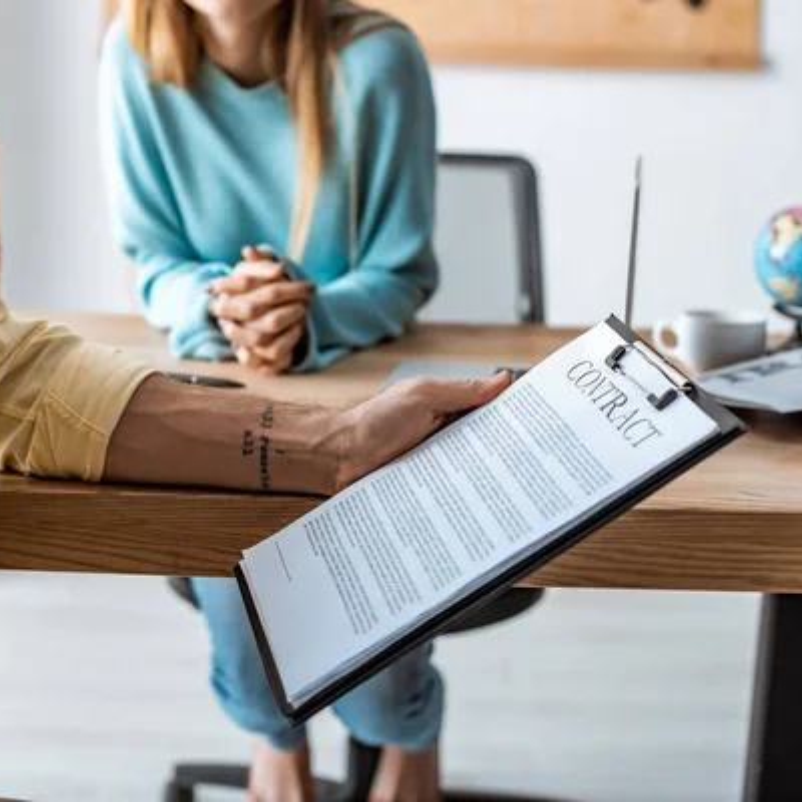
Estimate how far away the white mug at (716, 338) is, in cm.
133.7
